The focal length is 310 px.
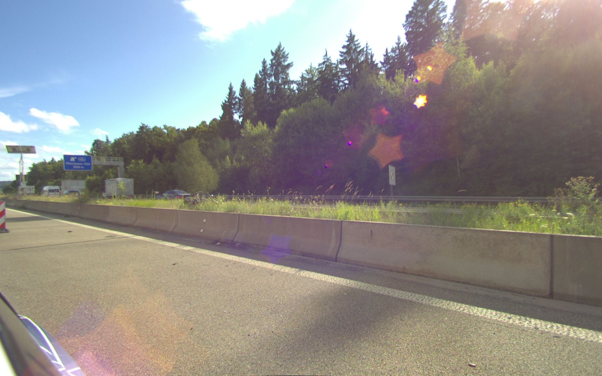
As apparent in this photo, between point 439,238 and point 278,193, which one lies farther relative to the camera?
point 278,193

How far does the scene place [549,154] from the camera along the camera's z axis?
21036 millimetres

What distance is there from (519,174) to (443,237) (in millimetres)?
21818

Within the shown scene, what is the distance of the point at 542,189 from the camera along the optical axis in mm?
21128

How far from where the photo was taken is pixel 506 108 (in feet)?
74.0

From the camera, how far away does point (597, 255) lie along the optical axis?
4050 mm

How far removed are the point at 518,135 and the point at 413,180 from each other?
941 cm

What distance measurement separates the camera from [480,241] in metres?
4.92

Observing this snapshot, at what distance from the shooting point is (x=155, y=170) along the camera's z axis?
67.6 m

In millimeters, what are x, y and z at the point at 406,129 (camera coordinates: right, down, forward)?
(9614, -4925, 27406)

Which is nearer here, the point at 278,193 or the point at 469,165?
the point at 469,165

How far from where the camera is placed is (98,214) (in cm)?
1692

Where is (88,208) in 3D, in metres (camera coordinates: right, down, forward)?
(-12.05, 1.21, 18.12)

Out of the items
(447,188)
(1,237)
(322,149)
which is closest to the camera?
(1,237)

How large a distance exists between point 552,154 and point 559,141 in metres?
1.59

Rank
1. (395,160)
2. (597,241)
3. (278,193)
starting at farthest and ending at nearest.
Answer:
(278,193)
(395,160)
(597,241)

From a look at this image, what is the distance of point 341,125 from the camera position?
98.5 ft

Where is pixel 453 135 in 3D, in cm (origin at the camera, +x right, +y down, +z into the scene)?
(1255, -400, 2497)

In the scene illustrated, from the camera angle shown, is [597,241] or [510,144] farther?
[510,144]

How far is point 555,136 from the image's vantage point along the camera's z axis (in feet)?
66.4

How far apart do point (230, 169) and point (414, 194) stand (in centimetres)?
2465

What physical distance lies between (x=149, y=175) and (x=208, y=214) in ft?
201

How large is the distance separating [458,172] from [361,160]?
8960 mm
